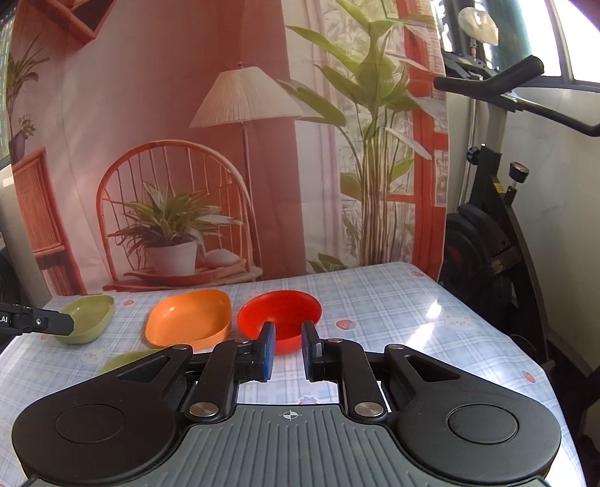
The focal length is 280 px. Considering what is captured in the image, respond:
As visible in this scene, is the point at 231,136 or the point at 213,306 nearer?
the point at 213,306

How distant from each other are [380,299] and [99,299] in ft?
1.906

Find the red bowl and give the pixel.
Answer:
[279, 317]

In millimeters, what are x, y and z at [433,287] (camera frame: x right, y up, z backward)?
(285, -51, -493)

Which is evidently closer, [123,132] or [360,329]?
[360,329]

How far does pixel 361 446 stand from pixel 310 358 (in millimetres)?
53

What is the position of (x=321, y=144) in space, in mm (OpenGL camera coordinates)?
(75, 261, -582)

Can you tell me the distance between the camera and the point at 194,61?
1.541 feet

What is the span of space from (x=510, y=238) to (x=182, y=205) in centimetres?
81.2

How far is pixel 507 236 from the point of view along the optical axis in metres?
0.547

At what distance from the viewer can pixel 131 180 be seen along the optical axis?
0.576m

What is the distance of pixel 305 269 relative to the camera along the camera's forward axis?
726 mm

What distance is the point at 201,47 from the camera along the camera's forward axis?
45.6cm

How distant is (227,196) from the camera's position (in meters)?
0.621

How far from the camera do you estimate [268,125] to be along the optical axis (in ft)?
1.818

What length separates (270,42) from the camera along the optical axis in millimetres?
465

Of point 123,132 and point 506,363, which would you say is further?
point 123,132

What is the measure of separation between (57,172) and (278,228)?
63.4 cm
